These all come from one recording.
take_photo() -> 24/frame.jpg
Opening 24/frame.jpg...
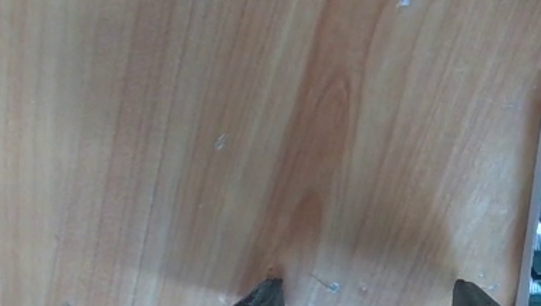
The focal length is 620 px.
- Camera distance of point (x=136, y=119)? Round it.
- 6 inches
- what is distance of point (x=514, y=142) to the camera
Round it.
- 5 inches
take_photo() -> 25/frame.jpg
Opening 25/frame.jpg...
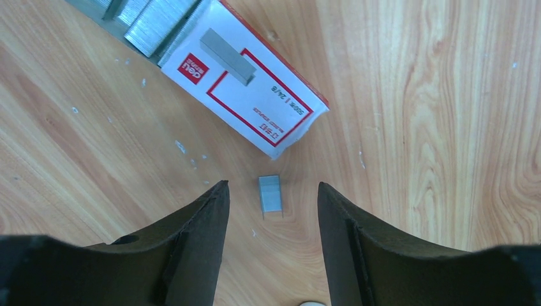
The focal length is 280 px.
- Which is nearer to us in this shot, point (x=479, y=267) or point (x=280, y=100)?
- Point (x=479, y=267)
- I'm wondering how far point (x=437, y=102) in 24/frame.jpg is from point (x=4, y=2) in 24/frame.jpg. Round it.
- 4 inches
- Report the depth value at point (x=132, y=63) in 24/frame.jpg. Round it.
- 5 inches
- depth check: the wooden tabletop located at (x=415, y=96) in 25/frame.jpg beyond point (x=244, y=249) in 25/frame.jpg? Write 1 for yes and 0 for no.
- 0
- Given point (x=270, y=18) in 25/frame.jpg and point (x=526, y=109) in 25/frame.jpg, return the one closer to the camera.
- Point (x=270, y=18) in 25/frame.jpg
